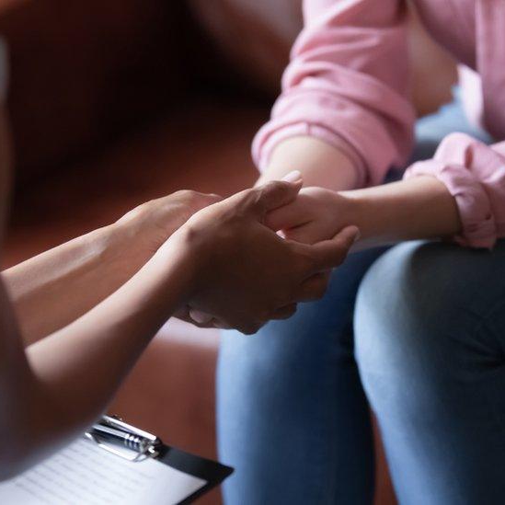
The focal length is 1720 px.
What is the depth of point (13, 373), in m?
1.034
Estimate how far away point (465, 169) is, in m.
1.430
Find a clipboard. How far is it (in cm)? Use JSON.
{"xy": [47, 479], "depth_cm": 126.5}
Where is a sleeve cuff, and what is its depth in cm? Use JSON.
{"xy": [464, 200], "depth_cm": 139.9}
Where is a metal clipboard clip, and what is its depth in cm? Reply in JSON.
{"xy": [124, 439], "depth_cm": 128.4}
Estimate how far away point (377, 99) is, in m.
1.556
